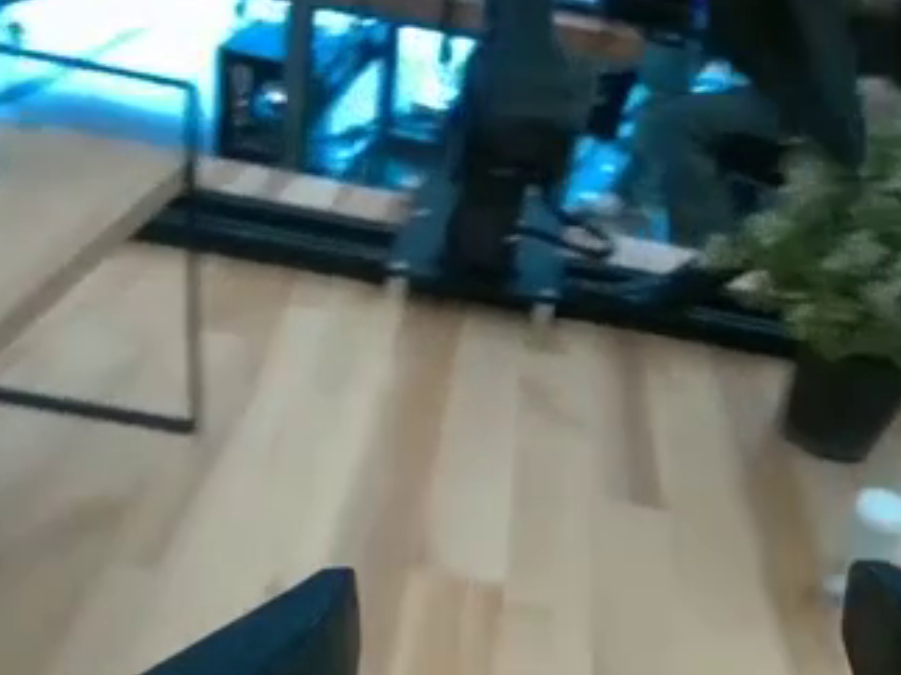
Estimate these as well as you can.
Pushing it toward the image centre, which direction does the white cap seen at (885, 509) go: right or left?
Left
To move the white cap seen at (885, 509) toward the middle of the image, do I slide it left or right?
Left
